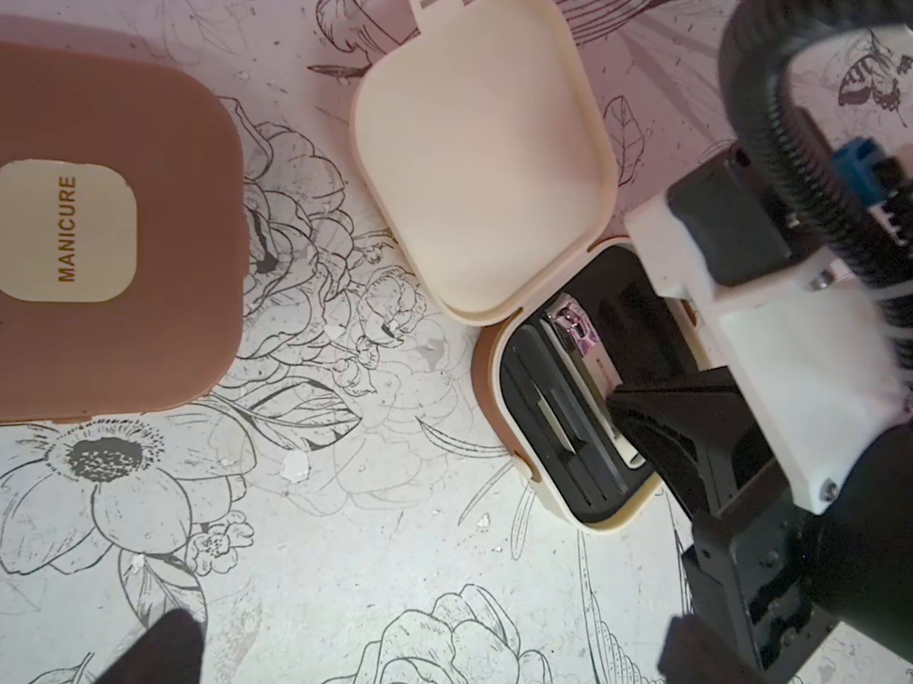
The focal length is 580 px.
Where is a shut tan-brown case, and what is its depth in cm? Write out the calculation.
Position in the image: (35, 234)
Edge pixels: (43, 49), (43, 419)
Size in the image = 419 - 49 = 370 px
True size: about 10.8 cm
Distance = focal length * true size / size in the image = 580 * 10.8 / 370 = 16.9 cm
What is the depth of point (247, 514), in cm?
22.3
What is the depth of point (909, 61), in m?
0.375
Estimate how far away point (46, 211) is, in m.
0.179
